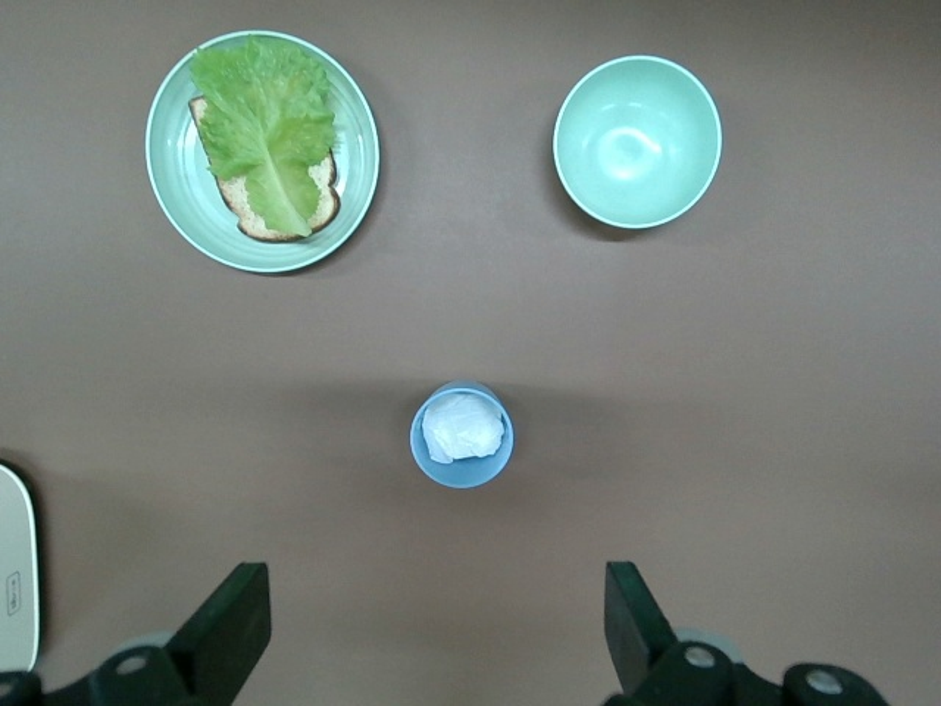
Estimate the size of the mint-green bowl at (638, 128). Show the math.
Real span ≈ 13.3 cm
Edge pixels: (637, 56), (637, 227)
Apparent span = 227 - 56 = 171 px
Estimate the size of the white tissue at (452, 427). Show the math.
Real span ≈ 6.5 cm
Edge pixels: (424, 432), (501, 419)
Apparent span = √((501 - 424)² + (432 - 419)²) = 78 px
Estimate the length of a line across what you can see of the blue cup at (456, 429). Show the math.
Real span ≈ 8.5 cm
Edge pixels: (431, 395), (492, 477)
Apparent span = √((492 - 431)² + (477 - 395)²) = 102 px
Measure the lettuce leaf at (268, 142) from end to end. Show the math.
Real span ≈ 16.1 cm
Edge pixels: (254, 36), (281, 230)
Apparent span = √((281 - 254)² + (230 - 36)²) = 196 px
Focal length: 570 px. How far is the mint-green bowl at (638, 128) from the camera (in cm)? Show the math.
Depth = focal length · real span / apparent span = 570 · 13.3 / 171 = 44.3 cm
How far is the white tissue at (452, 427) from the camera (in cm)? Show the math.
Depth = focal length · real span / apparent span = 570 · 6.5 / 78 = 47.5 cm
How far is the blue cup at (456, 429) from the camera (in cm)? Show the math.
Depth = focal length · real span / apparent span = 570 · 8.5 / 102 = 47.5 cm
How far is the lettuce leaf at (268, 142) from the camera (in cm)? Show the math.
Depth = focal length · real span / apparent span = 570 · 16.1 / 196 = 46.8 cm
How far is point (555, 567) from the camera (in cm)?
55.9
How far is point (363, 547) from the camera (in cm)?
55.6
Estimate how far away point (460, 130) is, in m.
0.502
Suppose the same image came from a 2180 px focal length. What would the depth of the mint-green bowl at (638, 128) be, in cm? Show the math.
Depth = focal length · real span / apparent span = 2180 · 13.3 / 171 = 169.6 cm
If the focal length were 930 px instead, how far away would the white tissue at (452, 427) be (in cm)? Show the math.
Depth = focal length · real span / apparent span = 930 · 6.5 / 78 = 77.5 cm
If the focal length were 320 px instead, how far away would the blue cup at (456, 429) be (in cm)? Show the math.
Depth = focal length · real span / apparent span = 320 · 8.5 / 102 = 26.7 cm
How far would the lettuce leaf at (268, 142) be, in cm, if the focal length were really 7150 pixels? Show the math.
Depth = focal length · real span / apparent span = 7150 · 16.1 / 196 = 587.3 cm
